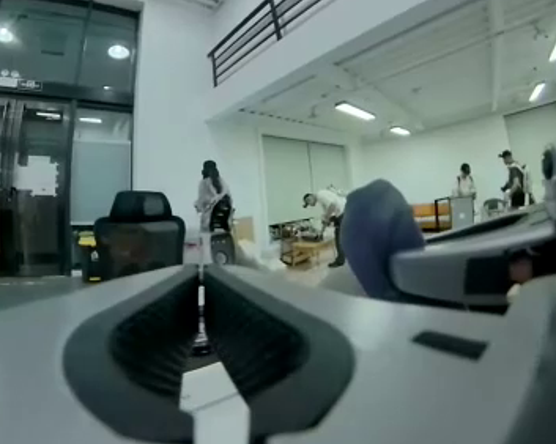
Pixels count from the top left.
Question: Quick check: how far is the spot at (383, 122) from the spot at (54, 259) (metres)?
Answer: Roughly 6.832 metres in a straight line.

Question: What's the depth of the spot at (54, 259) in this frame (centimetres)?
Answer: 235.0 centimetres or so.

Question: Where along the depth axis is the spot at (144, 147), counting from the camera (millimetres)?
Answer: Approximately 2832 millimetres.

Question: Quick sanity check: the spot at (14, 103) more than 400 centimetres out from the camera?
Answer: No.

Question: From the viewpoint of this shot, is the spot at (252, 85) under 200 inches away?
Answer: Yes.

